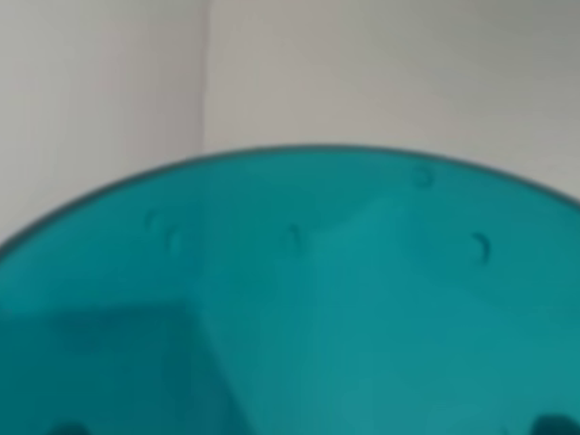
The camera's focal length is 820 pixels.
Query: Say the depth of the point at (x=399, y=39).
Result: Roughly 373 mm.
Query: Work out which of the point at (x=432, y=12) and the point at (x=569, y=117) is closer to the camera.
Result: The point at (x=569, y=117).
Query: What distance is the point at (x=88, y=186) from the camera at?
Result: Roughly 655 mm.
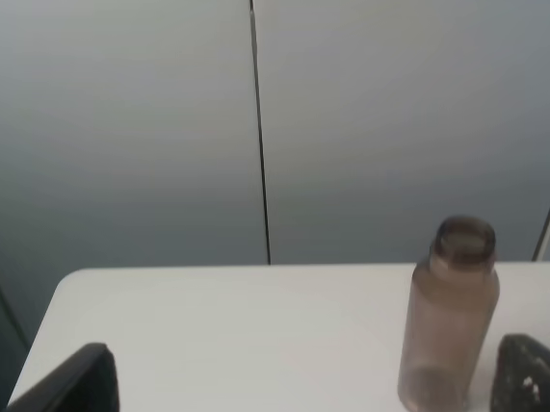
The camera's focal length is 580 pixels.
Query: Say the depth of the bottle at (x=449, y=321).
Result: Roughly 409 mm.
Query: Work out which of the point at (x=220, y=235) and the point at (x=225, y=130) is closer to the camera.
Result: The point at (x=225, y=130).
Query: What distance is the point at (x=142, y=115) from the camera at?
Result: Roughly 720 mm.
